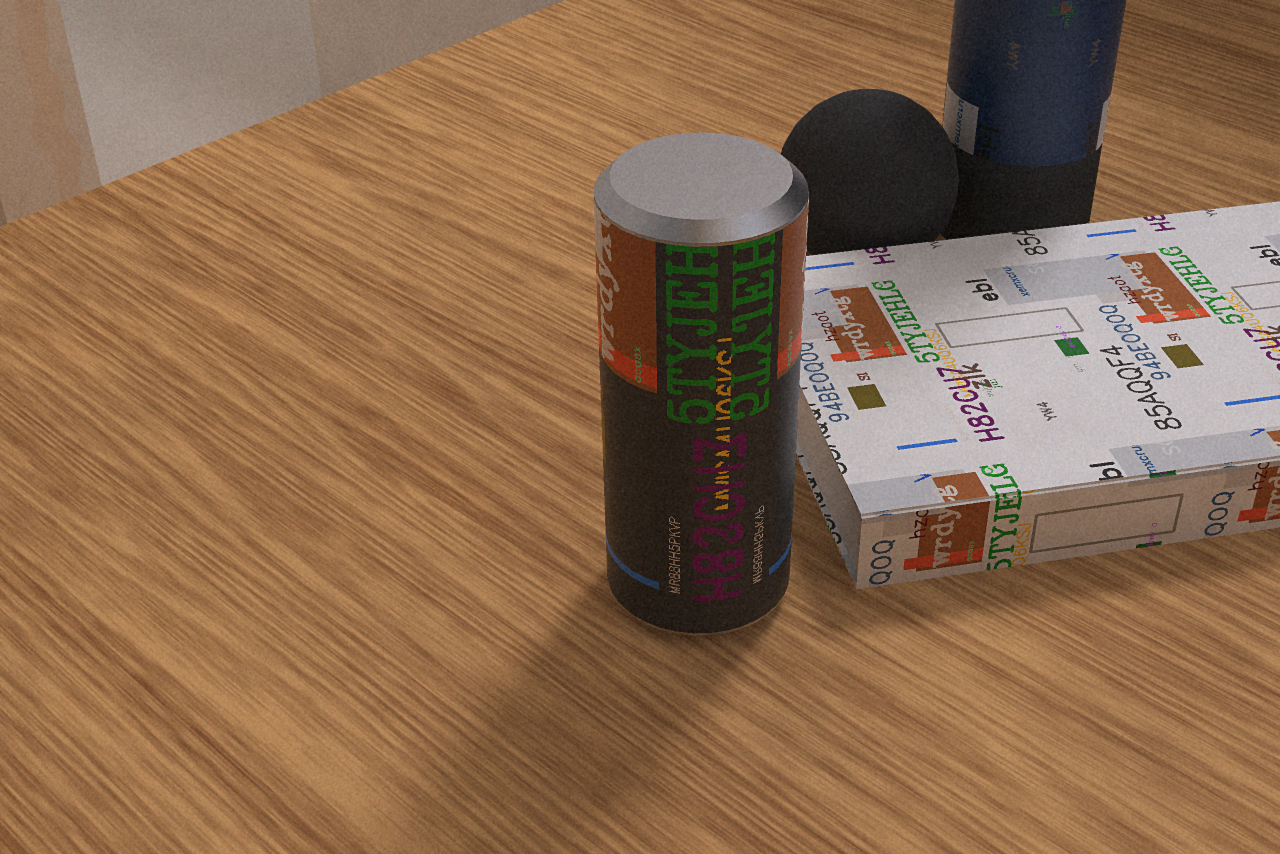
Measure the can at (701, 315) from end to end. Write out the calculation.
Actual size ≈ 13.8 cm
Opposite edges: (701, 133), (701, 635)
Apparent size = 635 - 133 = 502 px
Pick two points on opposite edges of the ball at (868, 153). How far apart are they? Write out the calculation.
Actual size ≈ 5.7 cm
Opposite edges: (861, 89), (879, 247)
Apparent size = √((879 - 861)² + (247 - 89)²) = 159 px
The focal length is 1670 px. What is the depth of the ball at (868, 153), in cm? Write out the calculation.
Distance from the camera = focal length · actual size / apparent size = 1670 · 5.7 / 159 = 59.9 cm
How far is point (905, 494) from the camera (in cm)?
47.7
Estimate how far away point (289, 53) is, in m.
3.034
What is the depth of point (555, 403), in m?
0.563
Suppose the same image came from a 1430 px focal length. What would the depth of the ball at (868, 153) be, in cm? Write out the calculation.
Distance from the camera = focal length · actual size / apparent size = 1430 · 5.7 / 159 = 51.3 cm
